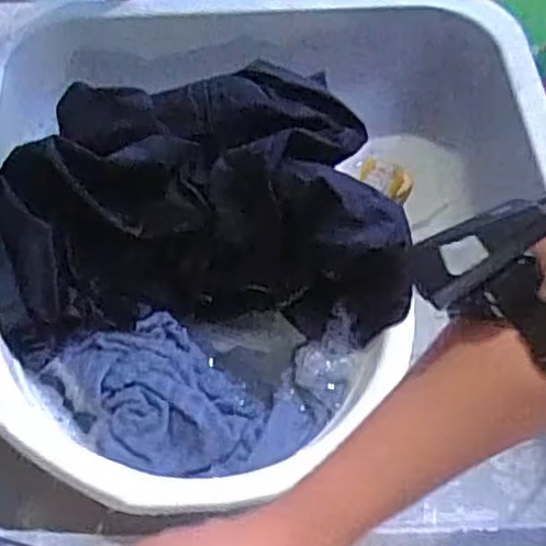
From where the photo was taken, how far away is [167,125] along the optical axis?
649 mm

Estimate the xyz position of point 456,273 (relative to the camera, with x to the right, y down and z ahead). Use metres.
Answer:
(0.087, -0.001, 0.365)

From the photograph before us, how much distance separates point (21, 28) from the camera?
736mm

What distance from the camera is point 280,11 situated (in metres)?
0.773

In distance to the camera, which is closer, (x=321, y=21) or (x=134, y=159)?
(x=134, y=159)

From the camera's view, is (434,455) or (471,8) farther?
(471,8)

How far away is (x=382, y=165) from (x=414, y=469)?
528 mm

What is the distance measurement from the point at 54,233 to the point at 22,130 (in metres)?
0.235

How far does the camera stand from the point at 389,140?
2.823 ft

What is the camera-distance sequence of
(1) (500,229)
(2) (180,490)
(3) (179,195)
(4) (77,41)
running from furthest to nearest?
1. (4) (77,41)
2. (3) (179,195)
3. (2) (180,490)
4. (1) (500,229)

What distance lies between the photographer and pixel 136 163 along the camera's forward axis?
63.2 cm

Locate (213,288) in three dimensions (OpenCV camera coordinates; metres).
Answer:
(-0.055, 0.014, 0.679)

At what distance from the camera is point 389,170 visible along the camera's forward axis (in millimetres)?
854

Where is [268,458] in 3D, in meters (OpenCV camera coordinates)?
(-0.004, 0.146, 0.602)

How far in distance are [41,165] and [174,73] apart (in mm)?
239

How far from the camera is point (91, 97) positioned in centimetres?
64.3

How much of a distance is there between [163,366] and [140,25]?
370mm

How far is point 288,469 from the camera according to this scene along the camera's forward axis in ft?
1.837

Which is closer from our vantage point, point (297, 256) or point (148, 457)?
point (148, 457)

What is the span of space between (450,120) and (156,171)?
1.248ft

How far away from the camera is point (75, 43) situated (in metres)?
0.767

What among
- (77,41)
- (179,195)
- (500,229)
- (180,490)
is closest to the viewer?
(500,229)

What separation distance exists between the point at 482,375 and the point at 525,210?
0.082 m
